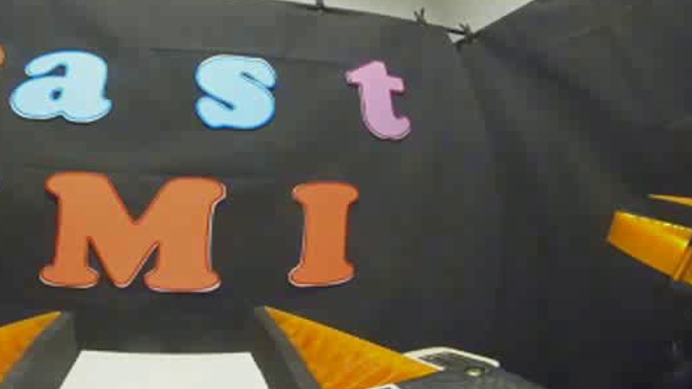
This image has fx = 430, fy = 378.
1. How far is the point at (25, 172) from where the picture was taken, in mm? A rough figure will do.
about 671 mm
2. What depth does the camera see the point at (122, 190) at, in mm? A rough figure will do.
about 773 mm
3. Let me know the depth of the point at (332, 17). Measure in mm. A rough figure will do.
about 1110 mm
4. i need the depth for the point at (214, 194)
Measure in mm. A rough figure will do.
about 862 mm
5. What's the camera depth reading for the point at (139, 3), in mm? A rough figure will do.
about 905 mm
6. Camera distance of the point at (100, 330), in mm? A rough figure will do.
about 747 mm
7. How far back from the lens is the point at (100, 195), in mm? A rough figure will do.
about 747 mm
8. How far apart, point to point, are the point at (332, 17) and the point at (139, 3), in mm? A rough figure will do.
about 546 mm
